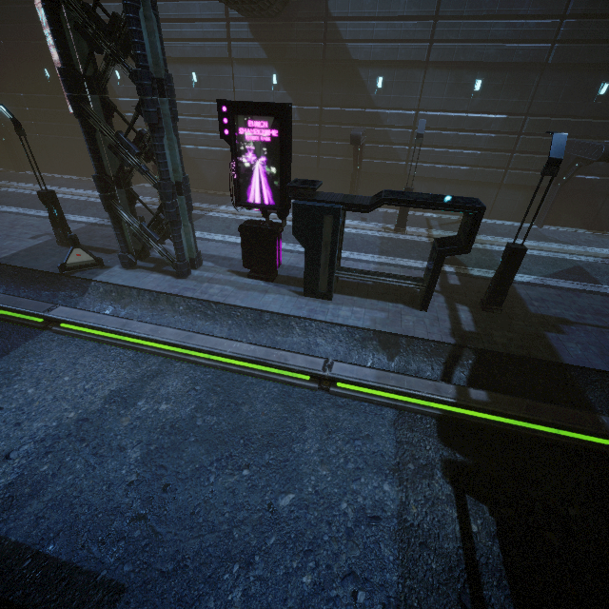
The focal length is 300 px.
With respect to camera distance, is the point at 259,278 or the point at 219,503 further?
the point at 259,278

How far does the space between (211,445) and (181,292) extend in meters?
5.97

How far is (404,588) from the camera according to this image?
543cm

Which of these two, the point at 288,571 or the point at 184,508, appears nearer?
the point at 288,571

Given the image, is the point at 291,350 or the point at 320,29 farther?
the point at 320,29

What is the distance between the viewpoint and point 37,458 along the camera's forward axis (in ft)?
23.4

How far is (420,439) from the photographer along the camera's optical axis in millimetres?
7895

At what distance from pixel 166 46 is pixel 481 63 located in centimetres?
1931

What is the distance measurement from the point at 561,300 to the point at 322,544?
12445mm

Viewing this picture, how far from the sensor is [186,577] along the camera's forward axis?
545 cm

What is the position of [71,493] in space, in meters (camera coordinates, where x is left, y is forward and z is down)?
(4.98, 6.52, 4.04)

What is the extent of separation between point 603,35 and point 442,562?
77.8ft

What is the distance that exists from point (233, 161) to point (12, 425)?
382 inches

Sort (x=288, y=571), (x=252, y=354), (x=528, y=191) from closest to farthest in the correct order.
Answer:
(x=288, y=571) → (x=252, y=354) → (x=528, y=191)

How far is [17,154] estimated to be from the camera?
26.8 m

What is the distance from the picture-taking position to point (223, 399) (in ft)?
28.6

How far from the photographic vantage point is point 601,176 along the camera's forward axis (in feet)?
59.2

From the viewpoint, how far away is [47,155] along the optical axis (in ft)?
87.4

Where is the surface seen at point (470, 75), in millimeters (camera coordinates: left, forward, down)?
(-9347, 17141, -12882)

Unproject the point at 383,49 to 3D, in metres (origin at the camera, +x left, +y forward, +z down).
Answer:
(-4.46, 17.30, -14.51)

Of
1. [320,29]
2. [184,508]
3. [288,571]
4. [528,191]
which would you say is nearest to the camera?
[288,571]

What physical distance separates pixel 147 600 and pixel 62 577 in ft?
5.42

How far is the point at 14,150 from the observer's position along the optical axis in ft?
87.3
